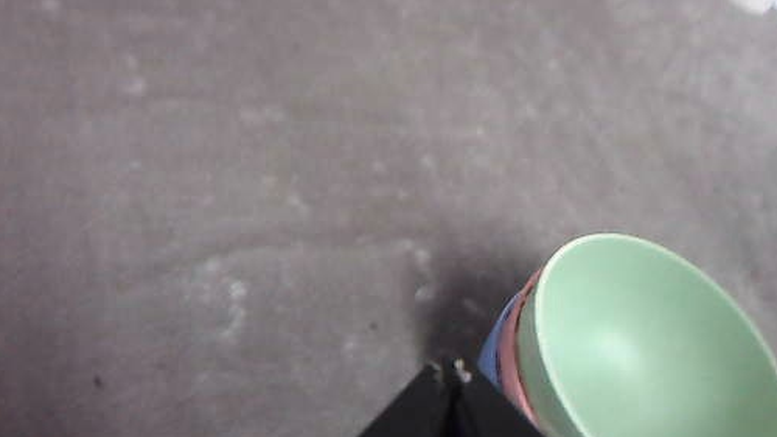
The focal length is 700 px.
Which way should I jog the tool to line it up with the green bowl at 656,383, left or right? Right, I think.
Along the direction of approach, how far does the green bowl at 656,383 lie ahead of the tips, in centimeters? About 24.7 cm.
Is the green bowl at 656,383 higher or lower than the gripper's aim point in the wrist camera, and by what distance, in centimeters? 15.8 cm down in the wrist view.
